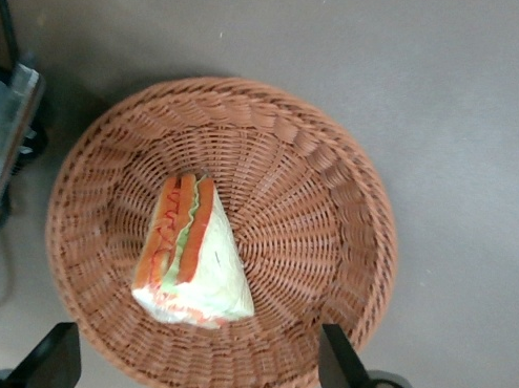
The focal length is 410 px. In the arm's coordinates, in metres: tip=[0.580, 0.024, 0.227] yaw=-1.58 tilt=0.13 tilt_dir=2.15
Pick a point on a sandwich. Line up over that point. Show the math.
Sandwich: at (193, 258)
Spot straight below the gripper: (242, 203)
Error right in the picture ~ -0.025 m
Error up in the picture ~ -0.013 m
Picture right, in the arm's axes = (cos(yaw), sin(yaw)) = (cos(-1.58), sin(-1.58)) = (-0.009, -1.000)
Picture up, in the arm's axes = (-sin(yaw), cos(yaw)) = (1.000, -0.009)
Move = error right * picture right + error up * picture up = -0.025 * (-0.009, -1.000) + (-0.013) * (1.000, -0.009) = (-0.013, 0.025) m
Target = tip + move = (0.580, 0.024) + (-0.013, 0.025) = (0.567, 0.049) m
Distance to move = sqrt((-0.013)**2 + 0.025**2) = 0.028 m
Lined up before moving (within 0.02 m)? 0.028 >= 0.02, so no
